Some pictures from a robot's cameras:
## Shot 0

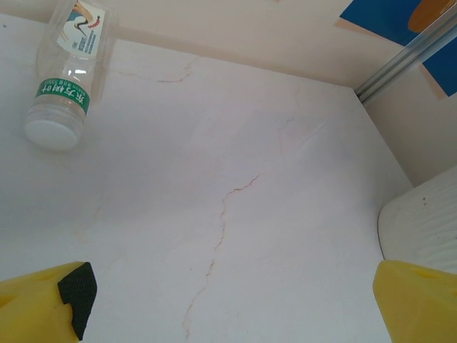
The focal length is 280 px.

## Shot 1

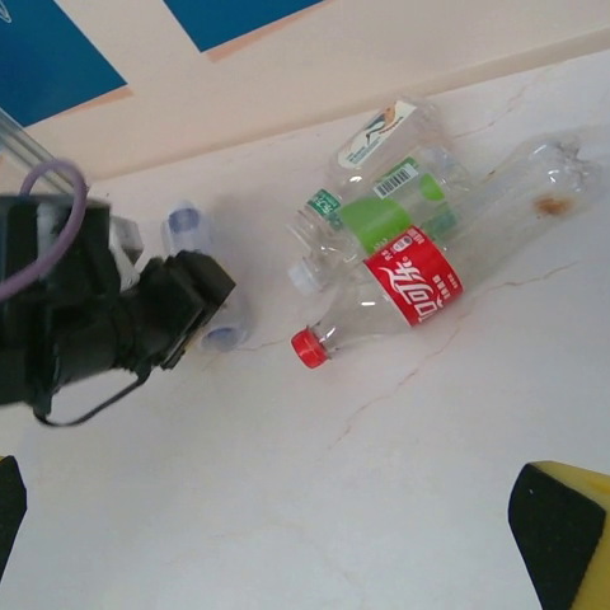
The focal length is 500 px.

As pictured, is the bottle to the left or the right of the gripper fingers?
Right.

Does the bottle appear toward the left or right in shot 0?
Left.

